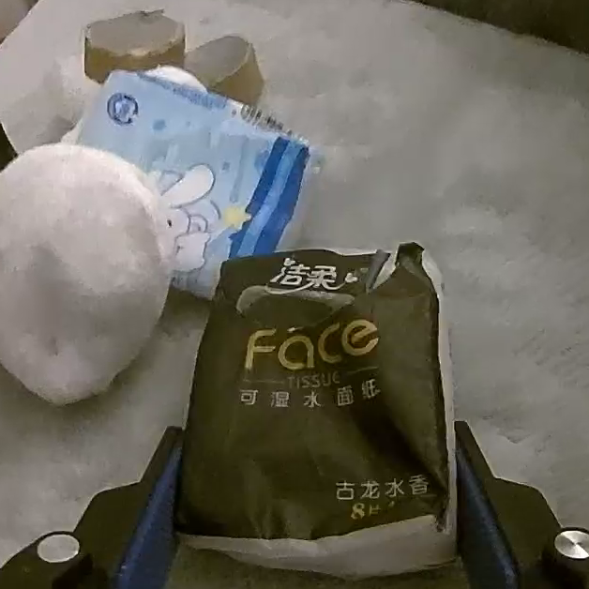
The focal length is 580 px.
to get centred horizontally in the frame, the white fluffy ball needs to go right.
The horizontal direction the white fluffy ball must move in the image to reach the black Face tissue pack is right.
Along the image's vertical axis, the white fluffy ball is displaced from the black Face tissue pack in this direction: up.
